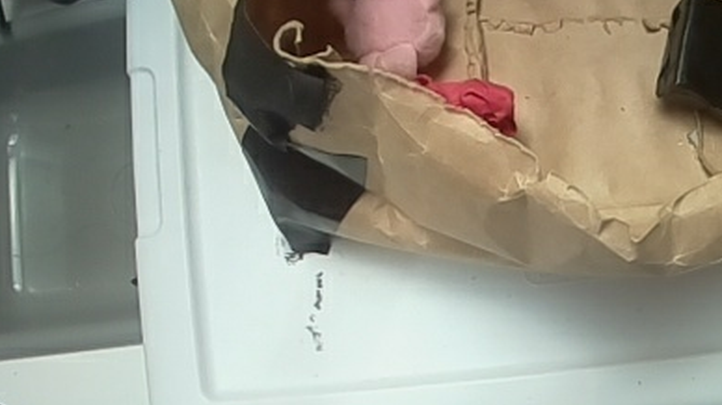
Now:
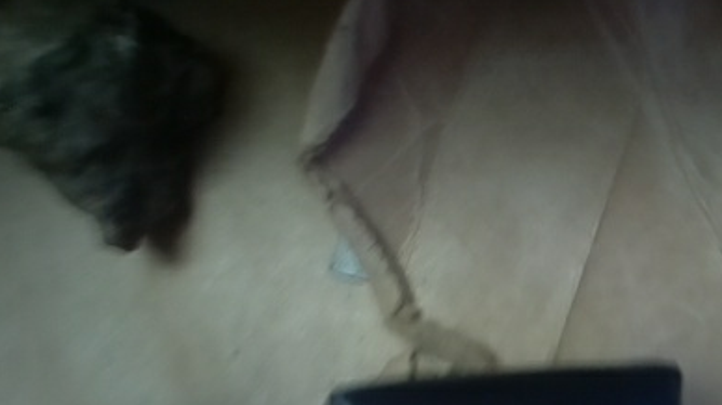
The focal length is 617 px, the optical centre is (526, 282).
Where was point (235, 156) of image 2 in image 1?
out of view
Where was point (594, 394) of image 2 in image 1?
out of view
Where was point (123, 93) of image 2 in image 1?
out of view
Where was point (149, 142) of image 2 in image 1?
out of view
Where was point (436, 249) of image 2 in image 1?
out of view
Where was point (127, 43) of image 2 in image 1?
out of view
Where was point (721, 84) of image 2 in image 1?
out of view
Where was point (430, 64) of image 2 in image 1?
out of view
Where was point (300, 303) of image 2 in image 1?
out of view
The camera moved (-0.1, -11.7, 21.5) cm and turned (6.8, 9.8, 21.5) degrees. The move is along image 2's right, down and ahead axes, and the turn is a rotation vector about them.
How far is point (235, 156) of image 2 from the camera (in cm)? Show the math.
In image 1: out of view, so can't triangulate
Estimated depth ≈ 9.8 cm
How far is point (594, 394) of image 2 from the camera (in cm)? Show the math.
In image 1: out of view, so can't triangulate
Estimated depth ≈ 7.3 cm
